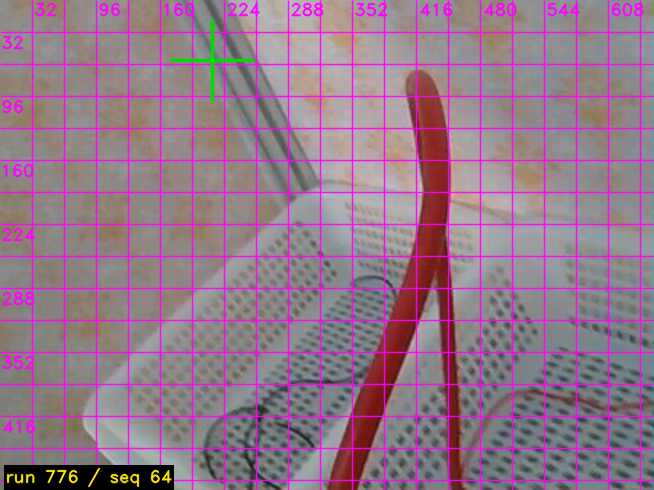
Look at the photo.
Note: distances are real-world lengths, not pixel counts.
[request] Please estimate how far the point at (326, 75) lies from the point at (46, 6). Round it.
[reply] ~24 cm
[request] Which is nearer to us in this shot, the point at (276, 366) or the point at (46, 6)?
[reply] The point at (46, 6) is closer.
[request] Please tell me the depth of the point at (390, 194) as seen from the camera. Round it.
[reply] Looks like 70 cm.
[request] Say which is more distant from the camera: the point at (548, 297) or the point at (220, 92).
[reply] That would be the point at (220, 92).
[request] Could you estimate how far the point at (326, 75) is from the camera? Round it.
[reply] Around 65 cm.
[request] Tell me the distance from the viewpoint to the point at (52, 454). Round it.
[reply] About 67 cm.
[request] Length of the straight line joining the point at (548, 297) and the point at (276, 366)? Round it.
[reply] It's about 28 cm.
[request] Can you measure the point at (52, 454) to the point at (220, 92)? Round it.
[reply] About 38 cm apart.
